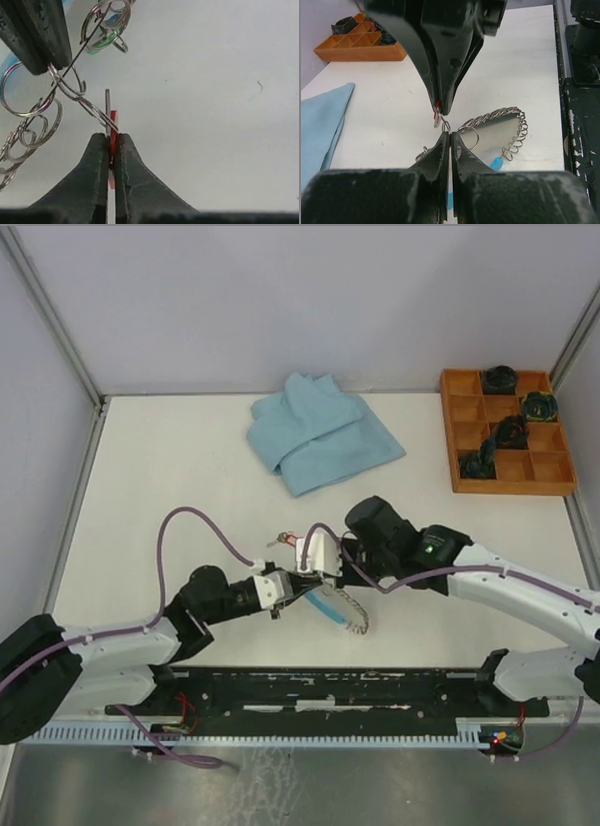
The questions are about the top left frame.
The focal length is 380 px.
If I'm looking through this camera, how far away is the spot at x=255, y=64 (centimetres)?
Around 32.1 centimetres.
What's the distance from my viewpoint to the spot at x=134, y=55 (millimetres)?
Close to 281 millimetres.
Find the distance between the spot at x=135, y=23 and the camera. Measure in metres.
0.275 metres.
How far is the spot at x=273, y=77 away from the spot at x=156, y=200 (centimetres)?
They're about 27.4 centimetres apart.
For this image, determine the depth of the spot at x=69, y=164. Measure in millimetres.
The camera is 284 millimetres from the spot at x=69, y=164.
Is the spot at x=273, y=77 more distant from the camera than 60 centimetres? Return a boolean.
False
